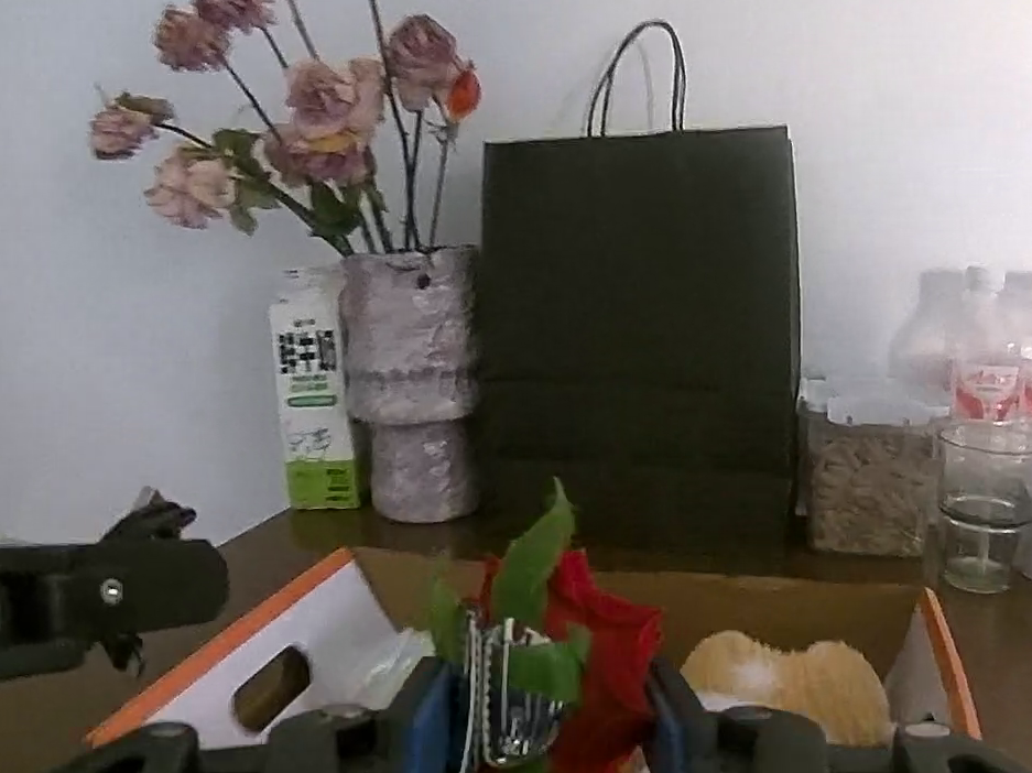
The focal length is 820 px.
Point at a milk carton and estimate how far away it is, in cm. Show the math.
Pixel: (314, 403)
Edges: (301, 269), (328, 509)
Span in pixels = sqrt((328 - 301)^2 + (509 - 269)^2) = 242 px
Physical span ≈ 23.5 cm
Depth = focal length * physical span / span in pixels = 820 * 23.5 / 242 = 79.6 cm
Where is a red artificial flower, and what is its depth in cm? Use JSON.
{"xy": [595, 677], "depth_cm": 13.1}
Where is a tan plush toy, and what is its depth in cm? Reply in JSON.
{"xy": [785, 674], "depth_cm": 35.4}
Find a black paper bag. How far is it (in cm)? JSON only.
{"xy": [639, 337], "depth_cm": 62.4}
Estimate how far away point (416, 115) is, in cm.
59.5
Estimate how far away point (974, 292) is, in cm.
59.7
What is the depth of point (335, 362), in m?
0.749
